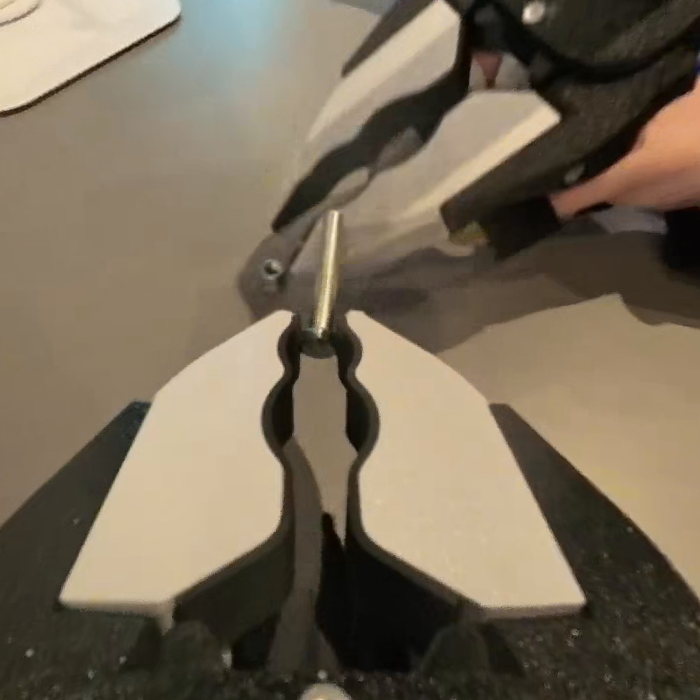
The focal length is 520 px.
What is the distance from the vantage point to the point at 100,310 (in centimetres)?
20.0

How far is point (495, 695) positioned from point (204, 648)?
0.101ft

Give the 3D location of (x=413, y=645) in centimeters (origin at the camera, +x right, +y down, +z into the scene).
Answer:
(0.8, 4.2, 7.4)

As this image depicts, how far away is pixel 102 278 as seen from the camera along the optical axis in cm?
20.9

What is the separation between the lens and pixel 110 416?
0.574 ft

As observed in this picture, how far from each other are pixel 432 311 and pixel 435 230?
0.185ft

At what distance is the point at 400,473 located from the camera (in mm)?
82

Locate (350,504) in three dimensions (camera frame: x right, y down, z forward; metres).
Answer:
(0.000, 0.023, 0.076)

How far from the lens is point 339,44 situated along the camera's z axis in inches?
13.19

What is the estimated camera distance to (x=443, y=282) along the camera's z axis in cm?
22.6

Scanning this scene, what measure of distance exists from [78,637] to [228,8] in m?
0.398

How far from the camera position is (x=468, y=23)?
0.576ft

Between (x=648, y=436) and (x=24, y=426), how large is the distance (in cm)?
21.6

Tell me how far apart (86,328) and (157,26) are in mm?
234

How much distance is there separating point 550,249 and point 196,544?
21.9 centimetres

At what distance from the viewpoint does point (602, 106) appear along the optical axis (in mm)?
146

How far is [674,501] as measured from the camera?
17.9 centimetres

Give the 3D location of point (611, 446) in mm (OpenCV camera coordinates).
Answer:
(90, 34, 188)
